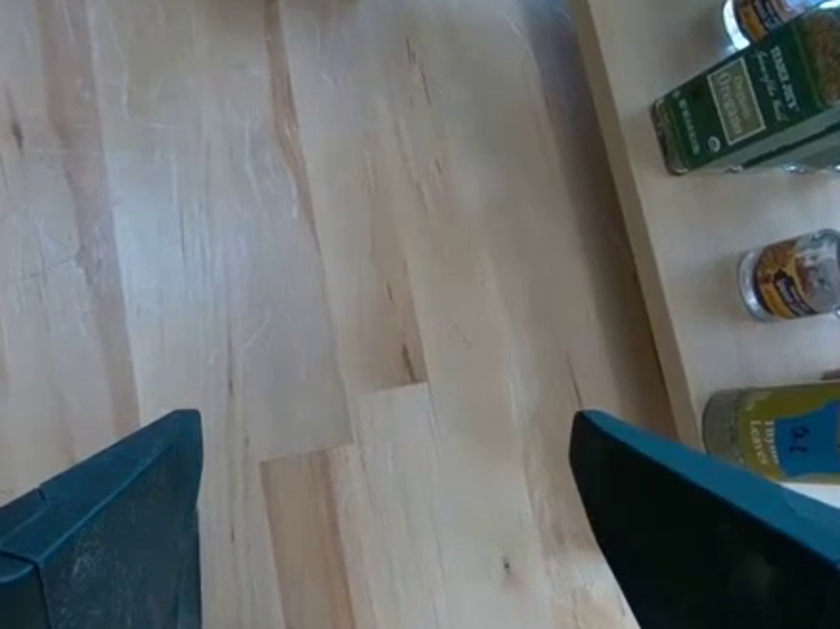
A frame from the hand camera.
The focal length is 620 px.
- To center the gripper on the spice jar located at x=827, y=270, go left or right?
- Right.
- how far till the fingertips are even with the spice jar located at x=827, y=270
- 186 mm.
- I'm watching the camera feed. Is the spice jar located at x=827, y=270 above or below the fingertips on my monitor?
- Above.
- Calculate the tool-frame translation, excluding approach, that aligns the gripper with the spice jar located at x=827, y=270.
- Right 224 mm, down 21 mm.
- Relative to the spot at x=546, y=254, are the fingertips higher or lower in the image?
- Lower.
